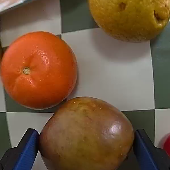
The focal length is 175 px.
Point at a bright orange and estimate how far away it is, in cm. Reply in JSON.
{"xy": [39, 69], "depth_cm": 11.9}
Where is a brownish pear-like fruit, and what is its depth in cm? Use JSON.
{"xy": [86, 142], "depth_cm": 9.0}
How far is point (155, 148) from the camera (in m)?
0.09
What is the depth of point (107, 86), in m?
0.15
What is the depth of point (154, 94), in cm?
13.9
